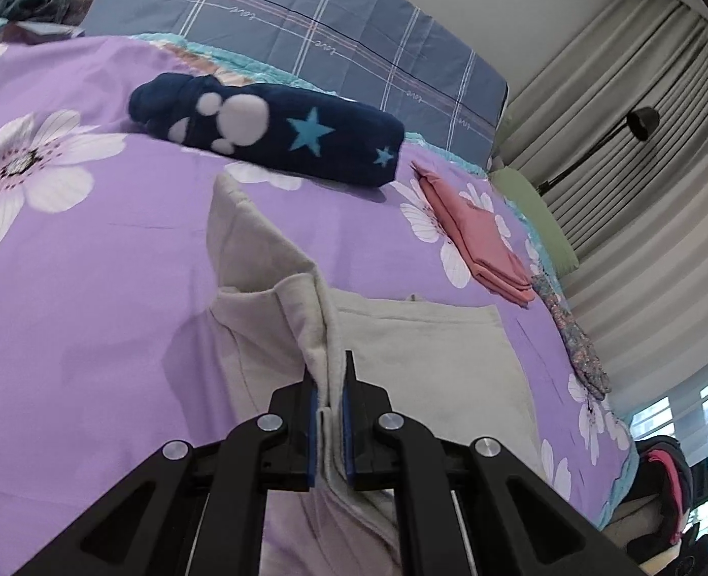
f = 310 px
How much is the distance from point 154,436 to point 287,305 (m)?
0.116
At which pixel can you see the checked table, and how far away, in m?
Checked table not visible.
Camera-to-folded pink cloth range (m)?
0.478
What's the depth to point 79,192 (m)?
0.176
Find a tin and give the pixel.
Not found.
Locate the grey garment with one point.
426,353
